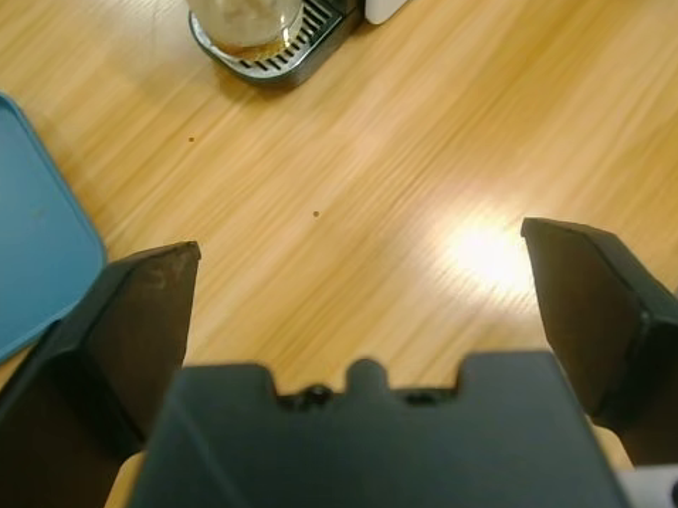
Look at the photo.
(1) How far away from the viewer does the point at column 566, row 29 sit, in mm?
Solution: 308 mm
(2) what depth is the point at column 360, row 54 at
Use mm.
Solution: 303 mm
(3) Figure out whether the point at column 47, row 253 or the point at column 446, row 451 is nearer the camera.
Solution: the point at column 446, row 451
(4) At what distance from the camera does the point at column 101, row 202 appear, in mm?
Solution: 281 mm
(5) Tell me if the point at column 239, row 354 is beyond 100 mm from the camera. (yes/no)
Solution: yes
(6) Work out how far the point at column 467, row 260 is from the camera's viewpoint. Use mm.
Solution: 275 mm
